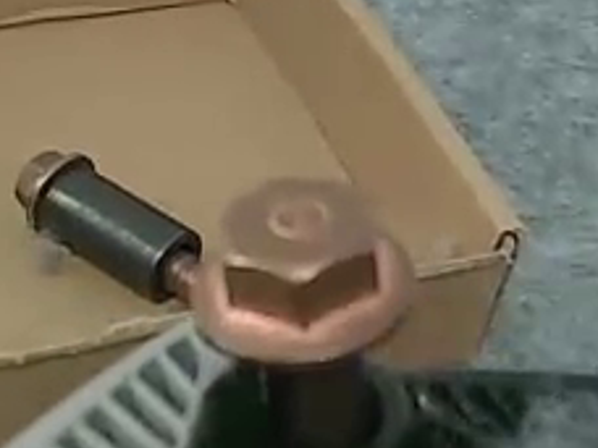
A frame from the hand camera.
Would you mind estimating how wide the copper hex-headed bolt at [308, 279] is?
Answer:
Maybe 0.8 in.
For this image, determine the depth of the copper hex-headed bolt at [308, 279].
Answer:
Roughly 4.4 in.
